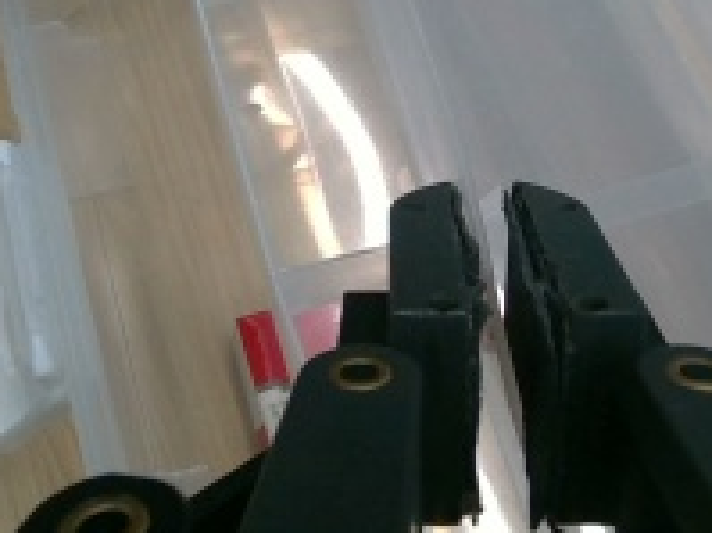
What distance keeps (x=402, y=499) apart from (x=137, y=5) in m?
0.32

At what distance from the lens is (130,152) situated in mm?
307

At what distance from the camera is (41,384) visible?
0.622ft

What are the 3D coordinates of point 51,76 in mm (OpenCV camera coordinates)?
(-79, -50, 205)

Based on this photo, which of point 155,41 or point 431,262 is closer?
point 431,262

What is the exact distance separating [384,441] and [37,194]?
15.5 cm

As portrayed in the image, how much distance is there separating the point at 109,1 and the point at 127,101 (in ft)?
0.17

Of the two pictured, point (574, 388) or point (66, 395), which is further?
point (66, 395)

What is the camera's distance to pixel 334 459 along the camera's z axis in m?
0.06

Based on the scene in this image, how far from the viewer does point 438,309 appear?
80 mm

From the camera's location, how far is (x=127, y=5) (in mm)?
330

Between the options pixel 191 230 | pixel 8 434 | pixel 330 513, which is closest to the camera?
pixel 330 513

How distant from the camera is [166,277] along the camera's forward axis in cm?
29.1

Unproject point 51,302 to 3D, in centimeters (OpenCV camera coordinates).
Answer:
(-6.9, 0.8, 18.4)

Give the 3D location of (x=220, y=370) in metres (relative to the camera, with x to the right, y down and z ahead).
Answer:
(-0.047, 0.036, 0.281)

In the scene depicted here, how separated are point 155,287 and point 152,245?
0.02 m

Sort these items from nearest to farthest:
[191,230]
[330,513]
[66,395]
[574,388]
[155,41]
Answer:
[330,513], [574,388], [66,395], [191,230], [155,41]

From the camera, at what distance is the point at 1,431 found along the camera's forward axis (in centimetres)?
21.1

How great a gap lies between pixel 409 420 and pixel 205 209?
24.6 centimetres

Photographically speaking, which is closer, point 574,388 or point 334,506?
point 334,506

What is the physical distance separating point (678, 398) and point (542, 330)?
0.02 meters

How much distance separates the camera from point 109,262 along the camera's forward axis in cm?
29.0

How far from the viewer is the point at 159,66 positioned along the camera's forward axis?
323 millimetres
